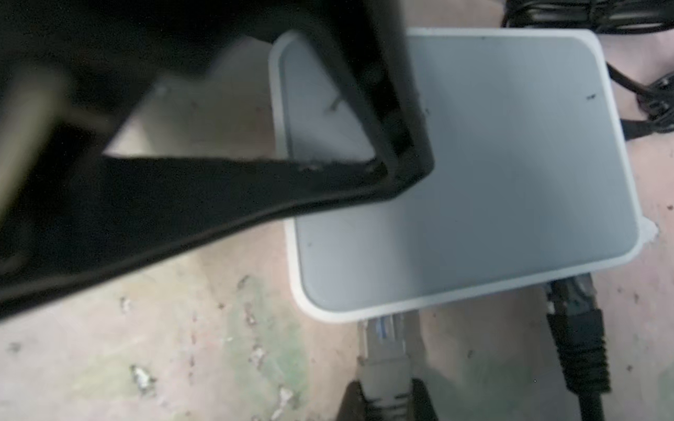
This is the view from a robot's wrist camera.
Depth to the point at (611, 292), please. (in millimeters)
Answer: Approximately 118 millimetres.
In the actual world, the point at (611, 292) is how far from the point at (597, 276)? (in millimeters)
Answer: Approximately 8 millimetres.
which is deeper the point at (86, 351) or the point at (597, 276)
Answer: The point at (597, 276).
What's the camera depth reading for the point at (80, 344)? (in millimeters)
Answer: Approximately 96 millimetres.
